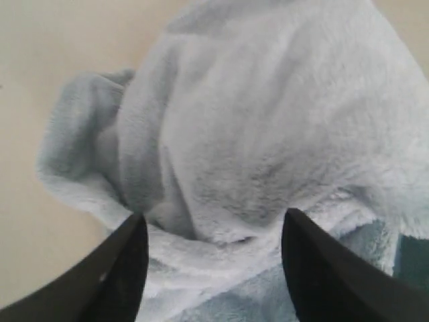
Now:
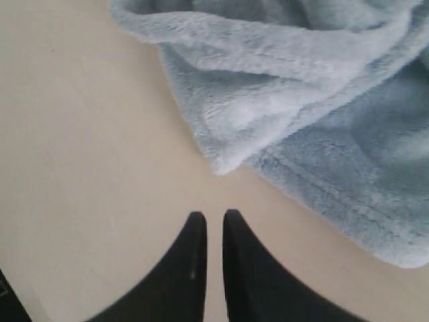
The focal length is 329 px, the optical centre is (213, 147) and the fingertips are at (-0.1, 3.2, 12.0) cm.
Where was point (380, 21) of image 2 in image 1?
[246, 236]
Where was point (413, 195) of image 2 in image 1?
out of view
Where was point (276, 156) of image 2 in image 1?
[194, 320]
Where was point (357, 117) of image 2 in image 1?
[270, 288]
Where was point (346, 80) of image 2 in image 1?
[229, 278]
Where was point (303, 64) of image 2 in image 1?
[180, 266]
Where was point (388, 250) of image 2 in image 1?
out of view
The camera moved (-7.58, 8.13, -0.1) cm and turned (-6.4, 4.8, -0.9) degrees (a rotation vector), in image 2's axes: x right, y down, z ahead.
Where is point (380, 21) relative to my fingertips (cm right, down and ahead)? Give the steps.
Match in image 1: (246, 236)
Lens distortion: small
With the camera's turn undone = (246, 236) rotated by (6.4, -4.8, 0.9) degrees = (217, 198)
Disparity in y = 198 − 21 = 177 px
Pixels from centre = 198 − 147 = 51 px
Depth = (focal length × move down − pixels from centre × move ahead) / disparity = (329 × 8.13 − 51 × (-0.1)) / 177 = (2674.77 − (-5.1)) / 177 = 2679.87 / 177 = 15.1 cm
Right of the camera = (x − centre x) × depth / focal length = (380 − 213) × 15.1 / 329 = 7.7 cm
Down from the camera = (y − centre y) × depth / focal length = (21 − 147) × 15.1 / 329 = -5.8 cm
From the fingertips = (right, down, depth) − fingertips = (7.7, -5.8, 15.1) − (-0.1, 3.2, 12.0) = (7.8, -9.0, 3.1) cm
Between the fingers? no
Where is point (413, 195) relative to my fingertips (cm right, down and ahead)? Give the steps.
Match in image 1: out of view, so can't triangulate
Depth ≈ 17.9 cm
Right of the camera ≈ 10.7 cm
Down from the camera ≈ 2.6 cm
From the fingertips = (right, down, depth) − fingertips = (10.7, 2.6, 17.9) − (-0.1, 3.2, 12.0) = (10.8, -0.6, 5.9) cm
Between the fingers? no
